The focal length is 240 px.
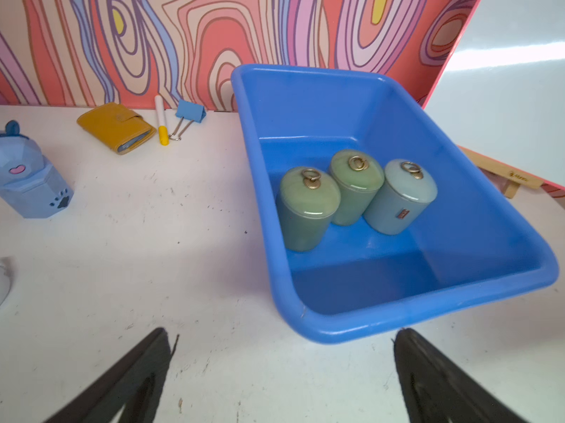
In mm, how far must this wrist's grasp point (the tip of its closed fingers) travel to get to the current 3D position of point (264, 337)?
200

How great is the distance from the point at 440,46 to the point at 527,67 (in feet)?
0.62

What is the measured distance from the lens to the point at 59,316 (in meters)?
0.25

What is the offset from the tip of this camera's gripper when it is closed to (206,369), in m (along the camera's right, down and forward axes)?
(-0.079, 0.106, 0.153)

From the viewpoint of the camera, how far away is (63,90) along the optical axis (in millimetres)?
445

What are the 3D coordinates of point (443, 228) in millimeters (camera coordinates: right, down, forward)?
(241, 23, 356)

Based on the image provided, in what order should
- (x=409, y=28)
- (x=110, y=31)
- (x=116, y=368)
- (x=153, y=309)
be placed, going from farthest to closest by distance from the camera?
1. (x=409, y=28)
2. (x=110, y=31)
3. (x=153, y=309)
4. (x=116, y=368)

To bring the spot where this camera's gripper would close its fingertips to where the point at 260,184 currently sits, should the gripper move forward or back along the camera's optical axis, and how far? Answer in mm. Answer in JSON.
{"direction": "forward", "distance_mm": 142}

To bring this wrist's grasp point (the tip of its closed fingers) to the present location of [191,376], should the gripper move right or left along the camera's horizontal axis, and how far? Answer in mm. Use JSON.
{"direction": "left", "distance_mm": 93}

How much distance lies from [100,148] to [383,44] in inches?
23.49

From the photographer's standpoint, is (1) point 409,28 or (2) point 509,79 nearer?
(2) point 509,79

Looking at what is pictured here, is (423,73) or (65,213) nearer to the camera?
(65,213)

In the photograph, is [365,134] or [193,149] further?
[365,134]

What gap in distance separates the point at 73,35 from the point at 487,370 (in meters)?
0.76

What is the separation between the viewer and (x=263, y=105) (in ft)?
1.40

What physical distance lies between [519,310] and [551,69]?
0.39 m

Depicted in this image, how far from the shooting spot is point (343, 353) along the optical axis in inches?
10.99

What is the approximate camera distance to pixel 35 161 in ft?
0.89

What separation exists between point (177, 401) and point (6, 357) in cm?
16.8

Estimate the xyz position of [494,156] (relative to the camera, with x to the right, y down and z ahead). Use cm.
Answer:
(42.4, -10.4, 47.4)

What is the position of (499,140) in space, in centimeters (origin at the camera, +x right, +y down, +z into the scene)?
(42.5, -13.2, 46.3)

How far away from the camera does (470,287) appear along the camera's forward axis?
0.21 m

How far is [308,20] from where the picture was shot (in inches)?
17.89

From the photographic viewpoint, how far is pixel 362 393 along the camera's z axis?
259mm

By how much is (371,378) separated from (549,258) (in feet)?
0.72

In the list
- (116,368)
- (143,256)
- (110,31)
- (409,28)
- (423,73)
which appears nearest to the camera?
(116,368)

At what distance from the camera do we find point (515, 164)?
0.47 meters
